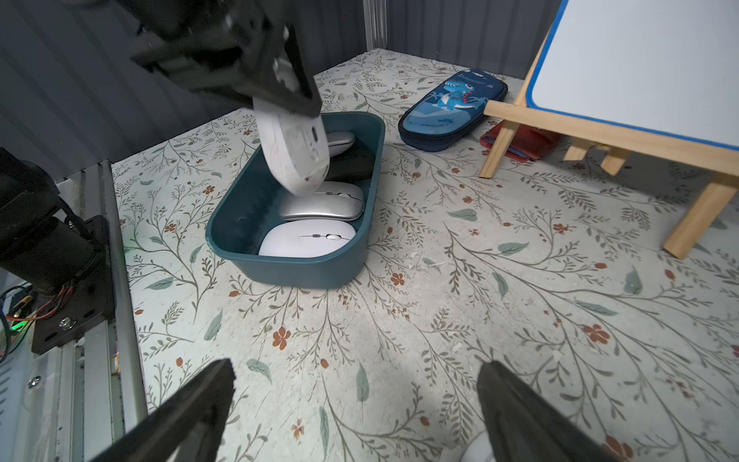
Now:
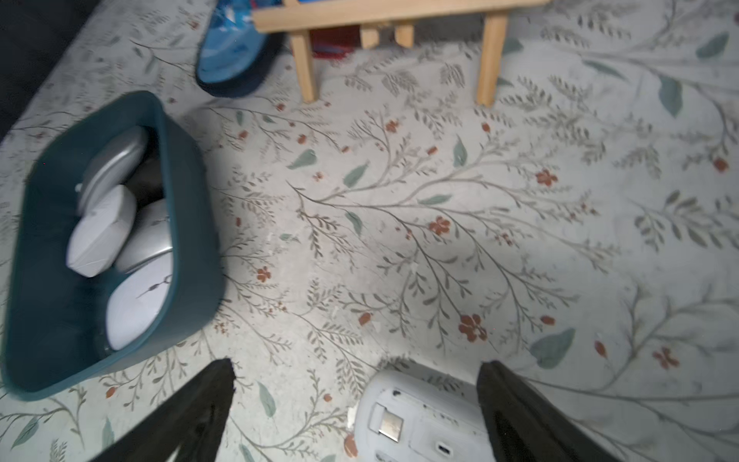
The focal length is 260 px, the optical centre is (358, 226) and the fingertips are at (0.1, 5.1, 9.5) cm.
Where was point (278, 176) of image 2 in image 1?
[437, 215]
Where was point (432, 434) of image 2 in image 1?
out of view
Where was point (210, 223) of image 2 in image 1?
[370, 219]
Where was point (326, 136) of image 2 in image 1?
[491, 207]
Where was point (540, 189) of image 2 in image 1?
[735, 362]
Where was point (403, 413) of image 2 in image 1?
out of view
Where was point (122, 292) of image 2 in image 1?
[283, 229]
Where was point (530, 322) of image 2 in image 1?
out of view
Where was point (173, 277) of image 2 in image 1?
[350, 237]
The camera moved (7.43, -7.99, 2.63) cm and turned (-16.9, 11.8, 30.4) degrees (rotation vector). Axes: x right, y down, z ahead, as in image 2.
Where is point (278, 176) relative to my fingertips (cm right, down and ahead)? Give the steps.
Same point in image 1: (437, 215)
Lens distortion: small
With the camera's turn undone = (437, 215) rotated by (16.9, -11.8, -30.4) degrees = (350, 113)
Disparity in x = 350 - 278 = 72 px
Pixels from centre = 350 - 358 = -8 px
Depth = (focal length · move right - pixels from centre · move ahead) / disparity = (260 · 7.43 - (-8) · 2.63) / 72 = (1931.8 - (-21.04)) / 72 = 1952.84 / 72 = 27.1 cm
Right of the camera ≈ -8.3 cm
Down from the camera ≈ -4.9 cm
From the fingertips = (right, down, depth) - fingertips = (-8.3, -4.9, 27.1) - (0.1, 5.1, 9.5) = (-8.4, -10.0, 17.6) cm
Would closing now pinch that exact spot? no
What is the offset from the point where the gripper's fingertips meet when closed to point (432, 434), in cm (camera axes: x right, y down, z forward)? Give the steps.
Same point in image 1: out of view, so can't triangulate
Estimated depth ≈ 15.5 cm
Right of the camera ≈ 4.5 cm
Down from the camera ≈ 11.6 cm
From the fingertips = (right, down, depth) - fingertips = (4.5, 11.6, 15.5) - (0.1, 5.1, 9.5) = (4.4, 6.5, 6.0) cm
Would closing now pinch that exact spot? no
